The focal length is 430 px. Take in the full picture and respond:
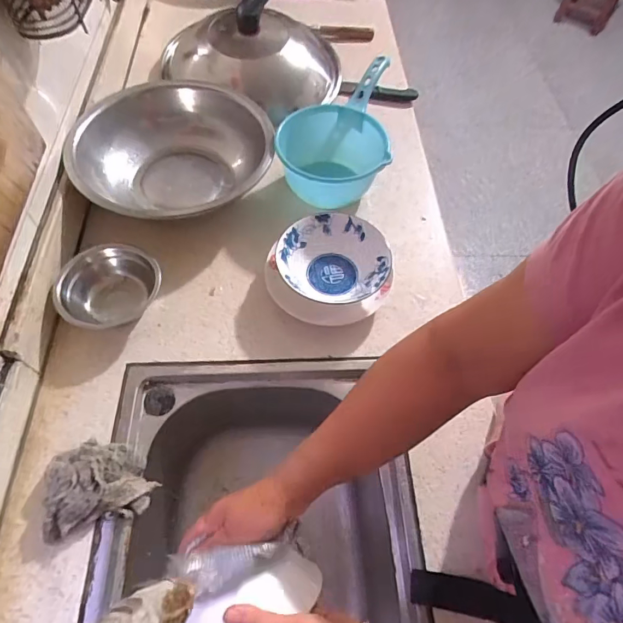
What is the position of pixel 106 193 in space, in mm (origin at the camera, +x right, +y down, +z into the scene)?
(-319, -185, 674)

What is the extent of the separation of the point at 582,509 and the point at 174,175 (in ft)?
2.397

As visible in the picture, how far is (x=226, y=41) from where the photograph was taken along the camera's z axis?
0.831 meters

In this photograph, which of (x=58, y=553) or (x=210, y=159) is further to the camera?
(x=210, y=159)

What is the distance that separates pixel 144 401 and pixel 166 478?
0.156 metres

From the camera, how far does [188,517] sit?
0.663 m

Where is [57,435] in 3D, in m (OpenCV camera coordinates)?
(-0.311, 0.152, 0.529)

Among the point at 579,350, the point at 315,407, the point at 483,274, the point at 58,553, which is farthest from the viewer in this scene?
the point at 483,274

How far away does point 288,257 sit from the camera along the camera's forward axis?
63.6cm

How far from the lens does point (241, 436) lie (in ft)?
2.259

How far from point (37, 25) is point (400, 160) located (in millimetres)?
564

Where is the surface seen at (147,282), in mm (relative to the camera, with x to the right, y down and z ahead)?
(-236, -41, 621)

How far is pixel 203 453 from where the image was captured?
2.202 ft

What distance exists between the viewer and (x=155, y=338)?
1.979 ft

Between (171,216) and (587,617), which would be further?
(171,216)

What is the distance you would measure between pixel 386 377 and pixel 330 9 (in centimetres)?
95.5

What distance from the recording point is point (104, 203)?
23.78 inches

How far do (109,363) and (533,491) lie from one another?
0.522 m

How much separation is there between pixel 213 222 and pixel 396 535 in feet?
1.703

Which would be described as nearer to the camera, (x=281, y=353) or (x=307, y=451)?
(x=307, y=451)

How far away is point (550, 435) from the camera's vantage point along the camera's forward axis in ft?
0.894

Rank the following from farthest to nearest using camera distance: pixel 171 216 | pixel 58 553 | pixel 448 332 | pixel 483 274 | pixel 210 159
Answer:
pixel 483 274
pixel 210 159
pixel 171 216
pixel 58 553
pixel 448 332

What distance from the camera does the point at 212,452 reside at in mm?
676
